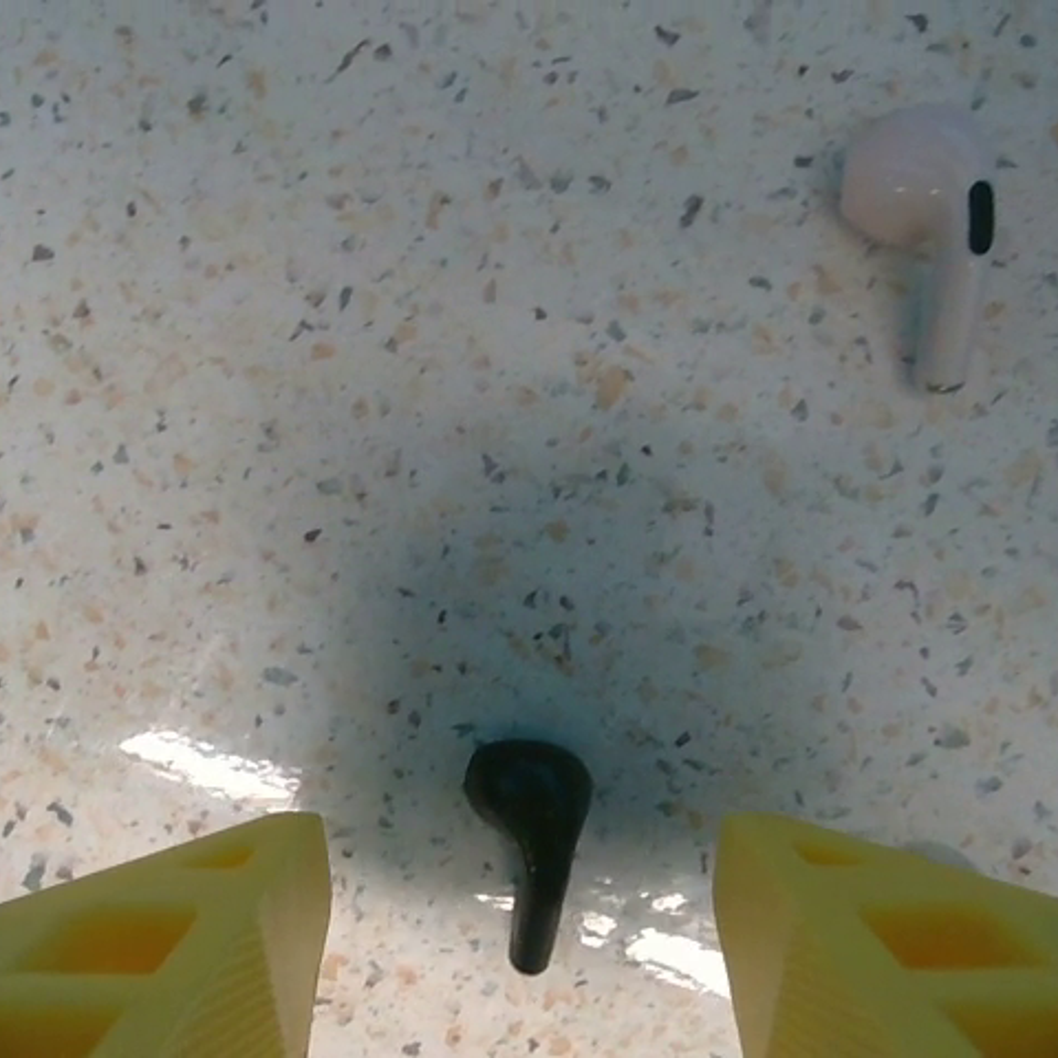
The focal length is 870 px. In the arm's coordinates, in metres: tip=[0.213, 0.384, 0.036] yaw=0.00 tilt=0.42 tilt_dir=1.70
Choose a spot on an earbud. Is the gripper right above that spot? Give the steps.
Earbud: at (532, 805)
Spot straight below the gripper: (526, 810)
Gap right in the image ≈ 0.000 m
Gap up in the image ≈ 0.000 m
Image right, in the arm's axes = (cos(yaw), sin(yaw)) = (cos(0.00), sin(0.00)) = (1.000, 0.000)
Image up, in the arm's axes = (-sin(yaw), cos(yaw)) = (0.000, 1.000)
Move = gap right * image right + gap up * image up = 0.000 * (1.000, 0.000) + 0.000 * (0.000, 1.000) = (0.000, 0.000) m
Target = tip + move = (0.213, 0.384) + (0.000, 0.000) = (0.213, 0.384) m
Distance to move = sqrt(0.000^2 + 0.000^2) = 0.000 m
Lined up (within 0.02 m)? 0.000 < 0.02, so yes
